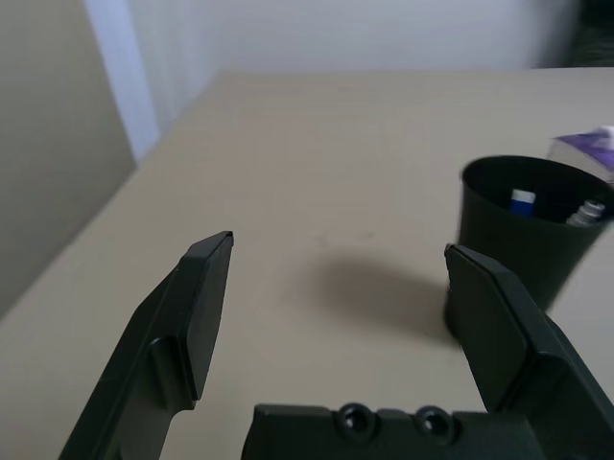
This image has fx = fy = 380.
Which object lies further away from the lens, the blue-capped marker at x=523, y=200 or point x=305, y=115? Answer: point x=305, y=115
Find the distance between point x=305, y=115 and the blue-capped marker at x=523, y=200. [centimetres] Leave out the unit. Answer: 50.2
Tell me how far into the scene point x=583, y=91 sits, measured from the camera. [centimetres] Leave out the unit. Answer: 77.3
